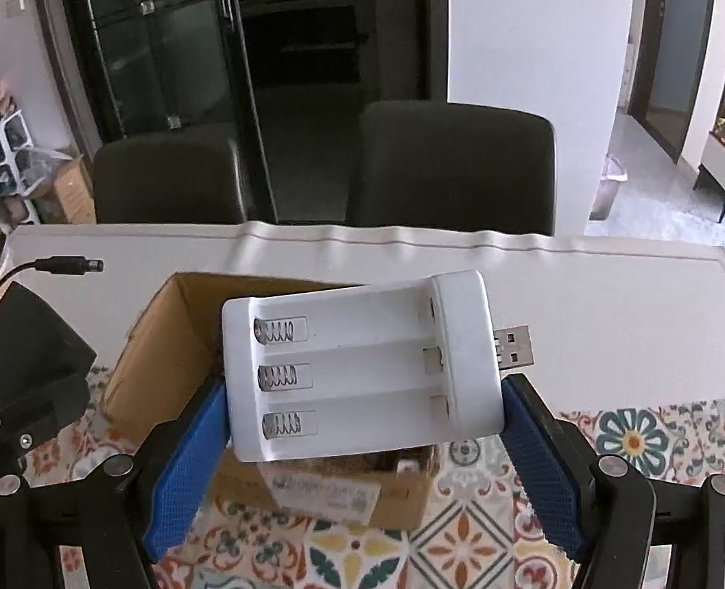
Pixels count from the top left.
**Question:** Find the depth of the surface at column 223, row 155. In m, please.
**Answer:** 0.657 meters

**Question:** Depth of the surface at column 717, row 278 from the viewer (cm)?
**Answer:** 49.9 centimeters

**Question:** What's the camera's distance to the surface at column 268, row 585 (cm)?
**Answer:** 29.6 centimeters

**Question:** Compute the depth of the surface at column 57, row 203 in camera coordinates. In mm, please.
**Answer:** 1520 millimeters

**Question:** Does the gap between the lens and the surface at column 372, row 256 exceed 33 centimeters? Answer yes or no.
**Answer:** yes

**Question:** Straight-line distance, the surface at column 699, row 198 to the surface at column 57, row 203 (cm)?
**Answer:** 348.1 centimeters

